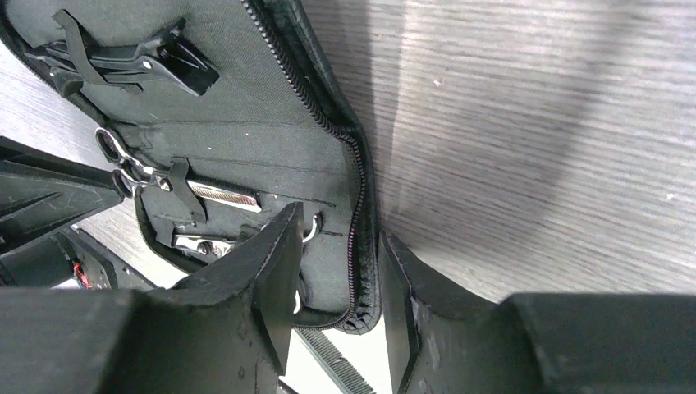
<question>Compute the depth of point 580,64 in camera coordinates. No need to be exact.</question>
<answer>Point 580,64 sits about 9cm away.</answer>
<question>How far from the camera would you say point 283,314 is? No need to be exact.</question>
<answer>Roughly 7cm.</answer>
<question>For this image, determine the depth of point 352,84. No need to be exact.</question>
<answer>Its depth is about 13cm.</answer>
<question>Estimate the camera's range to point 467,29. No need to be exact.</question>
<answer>10cm, roughly.</answer>
